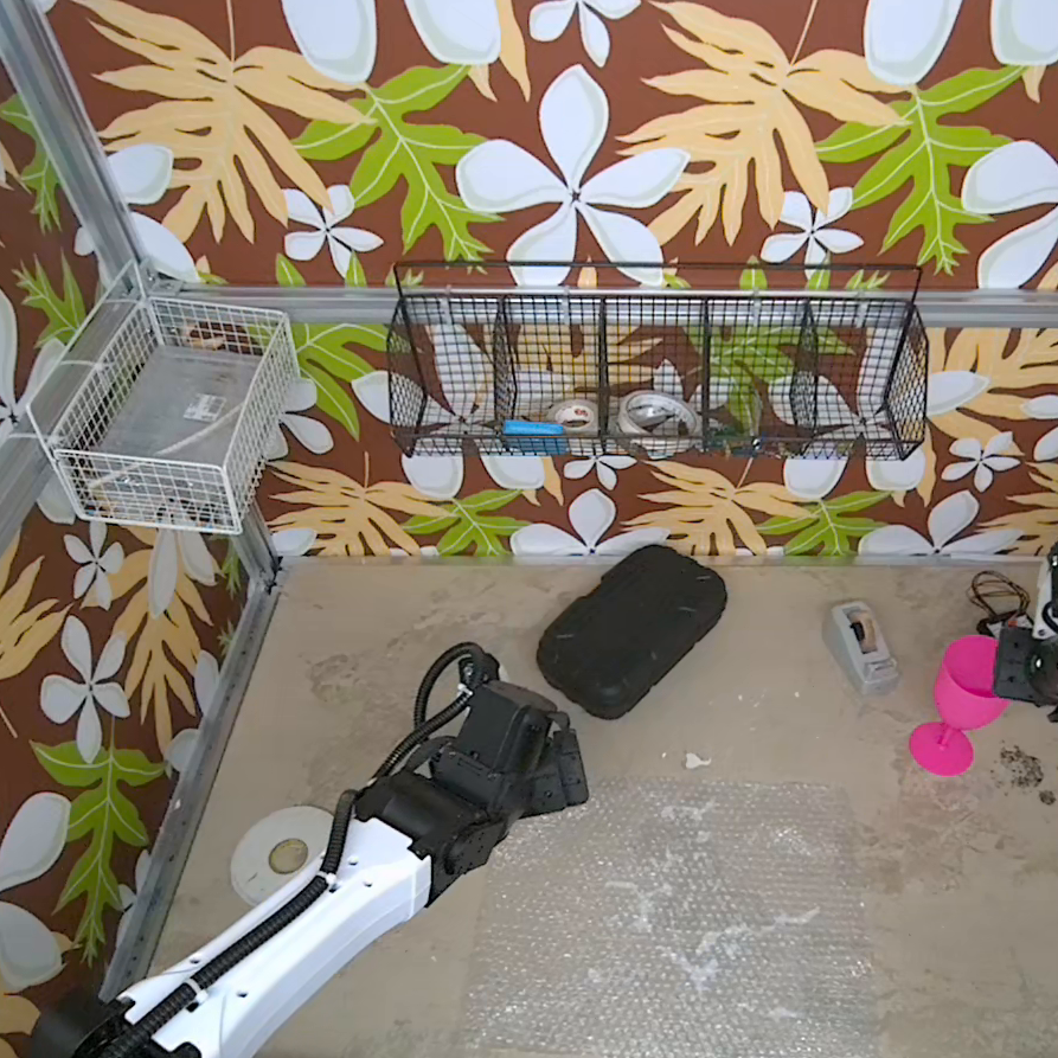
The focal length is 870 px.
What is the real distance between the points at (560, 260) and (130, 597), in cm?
59.7
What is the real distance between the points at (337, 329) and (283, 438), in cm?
18.8
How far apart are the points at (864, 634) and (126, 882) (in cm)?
89.7
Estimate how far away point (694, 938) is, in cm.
89.5
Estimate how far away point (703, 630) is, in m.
1.13
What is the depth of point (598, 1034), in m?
0.84
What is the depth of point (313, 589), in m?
1.22
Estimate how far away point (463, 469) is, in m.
1.16
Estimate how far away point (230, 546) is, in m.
1.20
